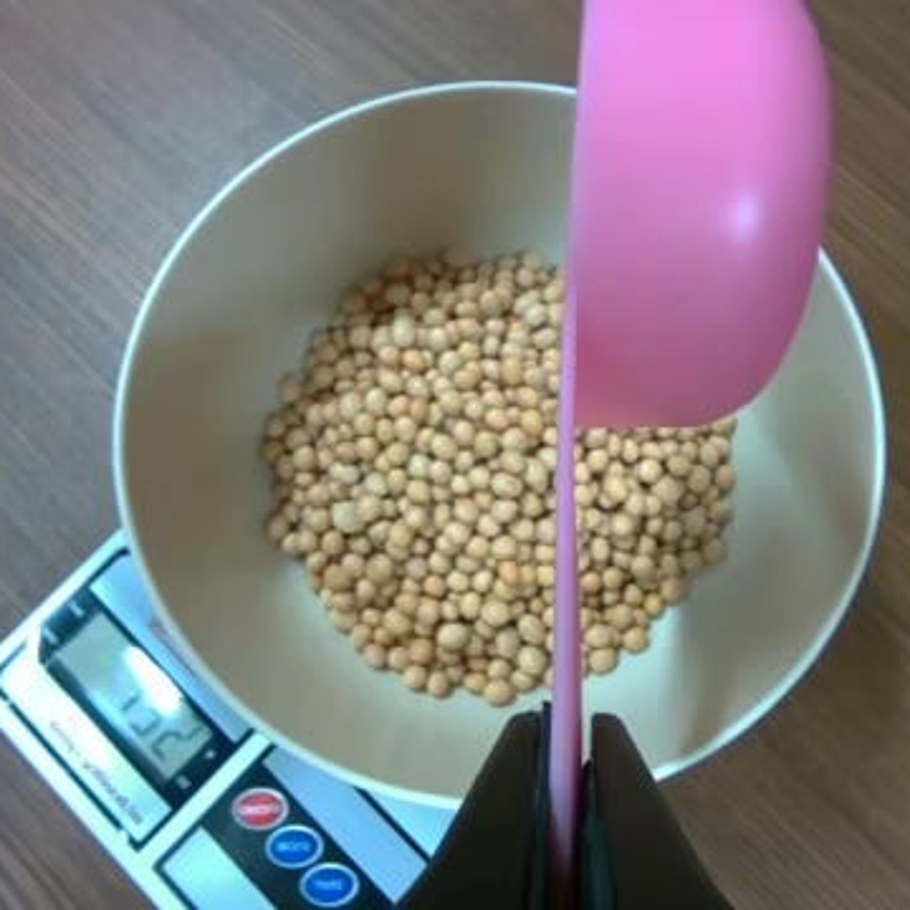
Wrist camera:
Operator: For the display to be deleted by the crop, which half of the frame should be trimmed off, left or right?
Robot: left
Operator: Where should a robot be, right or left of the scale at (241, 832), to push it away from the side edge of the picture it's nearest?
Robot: left
